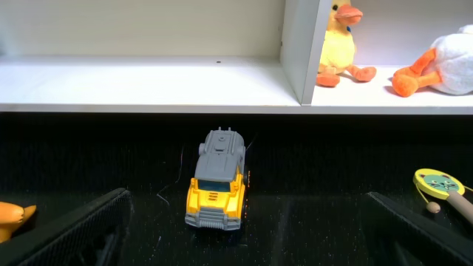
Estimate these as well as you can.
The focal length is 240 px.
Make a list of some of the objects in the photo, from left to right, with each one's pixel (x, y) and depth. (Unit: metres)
1. white shelf: [160, 84]; 0.342 m
2. yellow toy truck: [216, 198]; 0.237 m
3. yellow duck plush: [338, 49]; 0.332 m
4. white shelf: [377, 96]; 0.307 m
5. orange toy: [407, 80]; 0.295 m
6. yellow rattle drum: [439, 185]; 0.279 m
7. white plush toy: [447, 67]; 0.293 m

